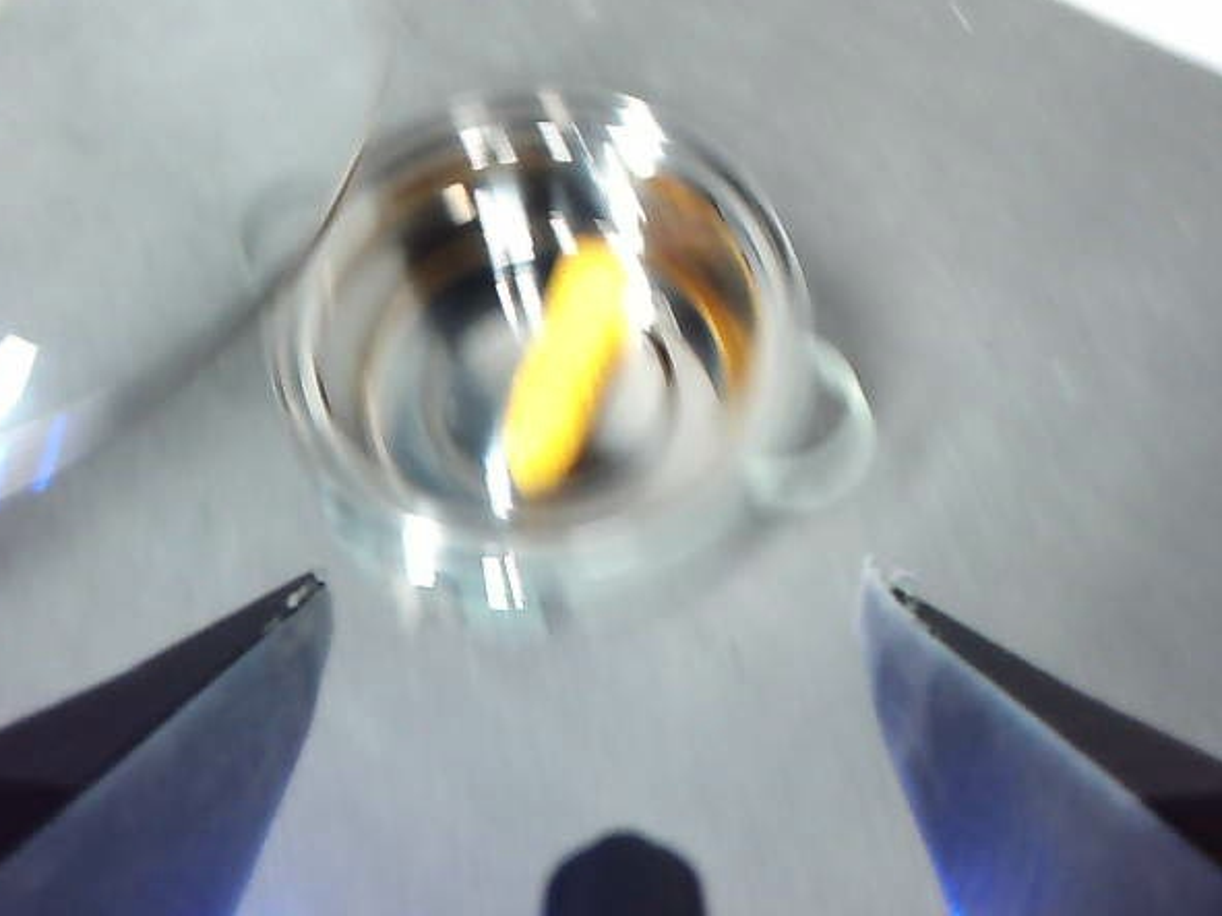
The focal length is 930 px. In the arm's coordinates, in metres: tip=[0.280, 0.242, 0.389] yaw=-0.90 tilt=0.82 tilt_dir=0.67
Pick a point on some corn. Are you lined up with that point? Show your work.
Corn: pixel (565, 367)
Where the gripper would land, going straight down: (603, 807)
Gap right in the picture ≈ -0.021 m
Gap up in the picture ≈ 0.191 m
Picture right, in the arm's axes = (cos(yaw), sin(yaw)) = (cos(-0.90), sin(-0.90)) = (0.622, -0.783)
Picture up, in the arm's axes = (-sin(yaw), cos(yaw)) = (0.783, 0.622)
Move = gap right · picture right + gap up · picture up = -0.021 · (0.622, -0.783) + 0.191 · (0.783, 0.622) = (0.136, 0.135) m
Target = tip + move = (0.280, 0.242) + (0.136, 0.135) = (0.416, 0.377) m
Distance to move = √(0.136² + 0.135²) = 0.192 m
Lined up (within 0.02 m)? 0.192 ≥ 0.02, so no
